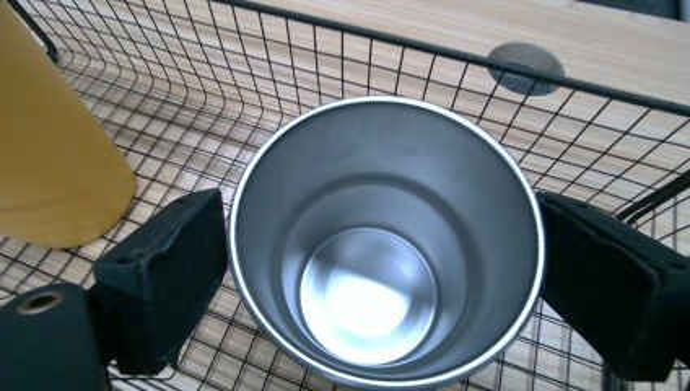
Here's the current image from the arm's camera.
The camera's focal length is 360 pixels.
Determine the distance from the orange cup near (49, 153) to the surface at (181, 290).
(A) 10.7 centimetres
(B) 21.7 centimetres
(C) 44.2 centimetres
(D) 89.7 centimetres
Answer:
A
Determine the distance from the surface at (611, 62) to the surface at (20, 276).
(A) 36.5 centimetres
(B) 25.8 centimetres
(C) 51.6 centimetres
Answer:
A
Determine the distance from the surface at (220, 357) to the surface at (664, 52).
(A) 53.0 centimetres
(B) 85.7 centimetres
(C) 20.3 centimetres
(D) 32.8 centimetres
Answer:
D
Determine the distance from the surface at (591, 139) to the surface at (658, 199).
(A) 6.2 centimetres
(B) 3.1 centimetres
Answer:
A
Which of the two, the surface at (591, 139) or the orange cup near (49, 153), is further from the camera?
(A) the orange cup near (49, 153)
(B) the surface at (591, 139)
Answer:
B
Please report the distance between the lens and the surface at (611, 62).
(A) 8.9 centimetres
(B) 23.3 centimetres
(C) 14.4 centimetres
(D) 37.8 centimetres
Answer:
B
